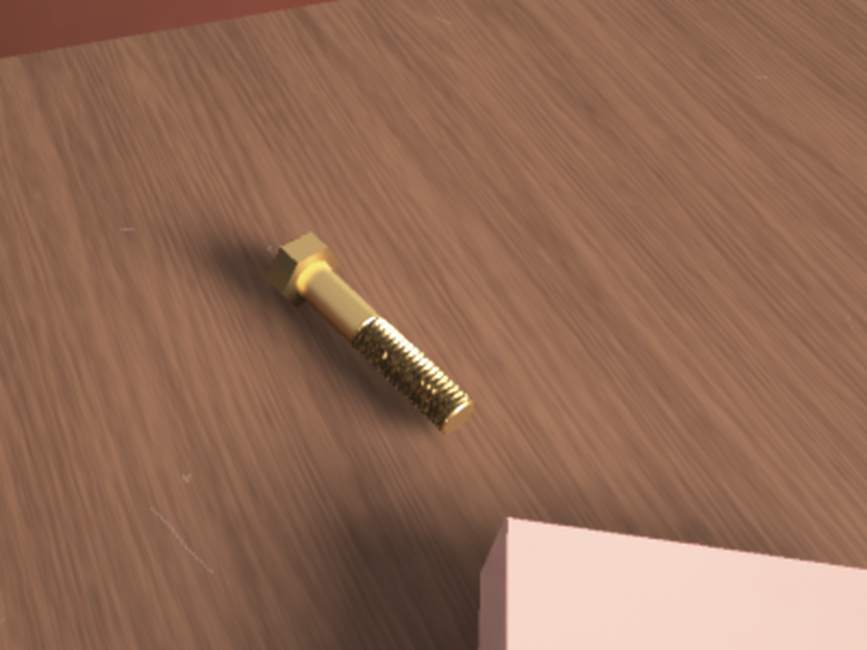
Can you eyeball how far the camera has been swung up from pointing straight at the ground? 41 deg
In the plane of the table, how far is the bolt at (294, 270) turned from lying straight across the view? 47 deg
